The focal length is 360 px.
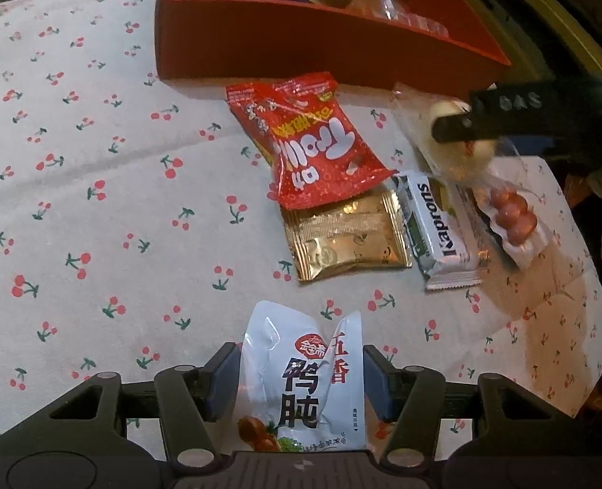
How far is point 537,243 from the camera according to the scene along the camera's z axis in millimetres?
239

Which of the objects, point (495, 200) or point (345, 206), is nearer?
point (345, 206)

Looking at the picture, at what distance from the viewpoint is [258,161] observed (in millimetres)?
215

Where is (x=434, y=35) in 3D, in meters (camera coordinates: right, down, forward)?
(0.098, -0.158, 0.219)

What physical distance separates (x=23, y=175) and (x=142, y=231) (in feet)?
0.302

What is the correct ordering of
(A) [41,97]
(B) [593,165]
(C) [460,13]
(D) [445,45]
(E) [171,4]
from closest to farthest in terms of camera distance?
1. (B) [593,165]
2. (E) [171,4]
3. (A) [41,97]
4. (D) [445,45]
5. (C) [460,13]

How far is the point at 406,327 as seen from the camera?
0.205m

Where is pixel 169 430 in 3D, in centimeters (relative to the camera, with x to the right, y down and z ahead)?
(-2.9, 4.0, 6.6)

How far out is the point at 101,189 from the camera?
0.178 m

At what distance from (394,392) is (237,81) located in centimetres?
22.2

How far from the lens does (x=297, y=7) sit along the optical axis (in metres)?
0.183

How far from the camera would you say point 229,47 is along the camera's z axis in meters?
0.204

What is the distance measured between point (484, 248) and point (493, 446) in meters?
0.202

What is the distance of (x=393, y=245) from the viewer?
21.3 cm

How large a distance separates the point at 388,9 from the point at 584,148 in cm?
25.2

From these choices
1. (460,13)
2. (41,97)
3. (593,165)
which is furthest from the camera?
(460,13)

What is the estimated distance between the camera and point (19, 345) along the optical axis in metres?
0.135

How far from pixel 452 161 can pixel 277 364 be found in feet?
0.553

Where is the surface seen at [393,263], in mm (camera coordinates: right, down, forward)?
(56, 11, 211)

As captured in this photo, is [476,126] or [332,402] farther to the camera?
[476,126]

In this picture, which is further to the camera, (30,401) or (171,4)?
(171,4)

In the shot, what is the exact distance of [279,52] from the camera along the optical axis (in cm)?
21.8

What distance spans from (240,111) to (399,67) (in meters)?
0.134
